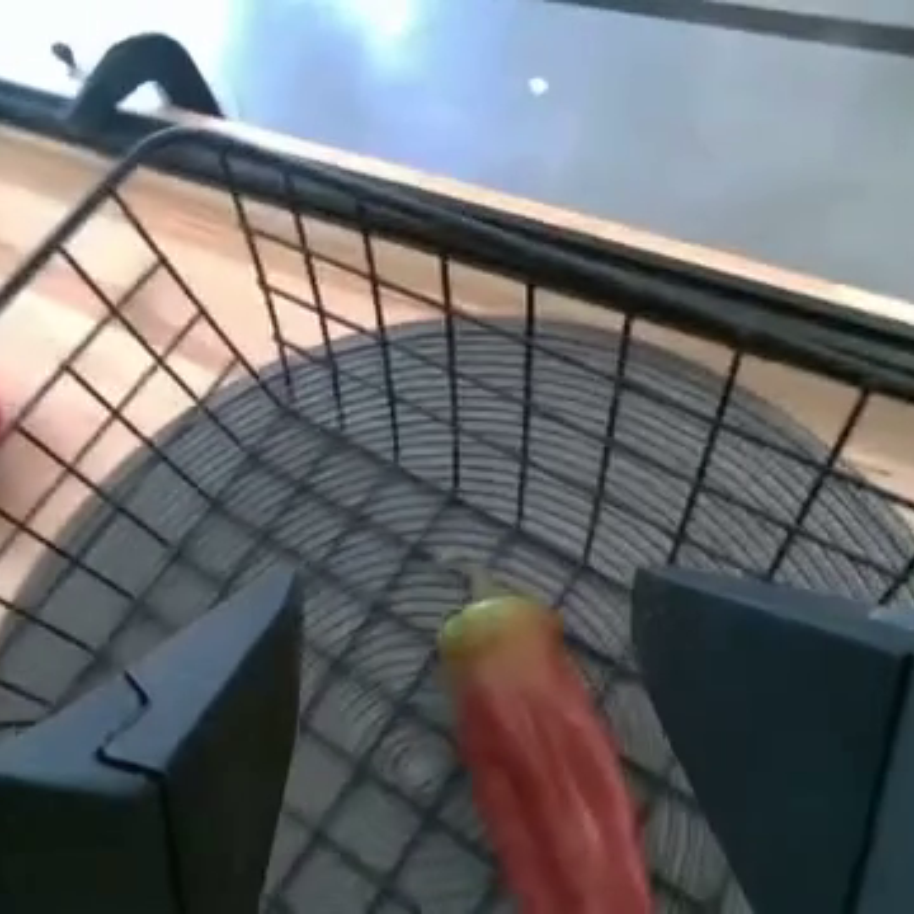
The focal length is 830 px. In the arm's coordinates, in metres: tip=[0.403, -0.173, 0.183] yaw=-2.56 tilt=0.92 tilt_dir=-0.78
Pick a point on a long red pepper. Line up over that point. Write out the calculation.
Long red pepper: at (536, 740)
Going straight down, the gripper lands at: (575, 781)
Error right in the image ≈ -0.009 m
Error up in the image ≈ 0.012 m
Image right, in the arm's axes = (cos(yaw), sin(yaw)) = (cos(-2.56), sin(-2.56)) = (-0.836, -0.549)
Image up, in the arm's axes = (-sin(yaw), cos(yaw)) = (0.549, -0.836)
Move = error right · image right + error up · image up = -0.009 · (-0.836, -0.549) + 0.012 · (0.549, -0.836) = (0.014, -0.005) m
Target = tip + move = (0.403, -0.173) + (0.014, -0.005) = (0.417, -0.178) m
Distance to move = √(0.014² + (-0.005)²) = 0.015 m
Lined up before moving (within 0.02 m)? 0.015 < 0.02, so yes
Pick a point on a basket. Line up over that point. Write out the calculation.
Basket: at (496, 453)
Going straight down, the gripper lands at: (575, 781)
Error right in the image ≈ -0.020 m
Error up in the image ≈ 0.128 m
Image right, in the arm's axes = (cos(yaw), sin(yaw)) = (cos(-2.56), sin(-2.56)) = (-0.836, -0.549)
Image up, in the arm's axes = (-sin(yaw), cos(yaw)) = (0.549, -0.836)
Move = error right · image right + error up · image up = -0.020 · (-0.836, -0.549) + 0.128 · (0.549, -0.836) = (0.087, -0.096) m
Target = tip + move = (0.403, -0.173) + (0.087, -0.096) = (0.490, -0.269) m
Distance to move = √(0.087² + (-0.096)²) = 0.130 m
Lined up before moving (within 0.02 m)? 0.130 ≥ 0.02, so no
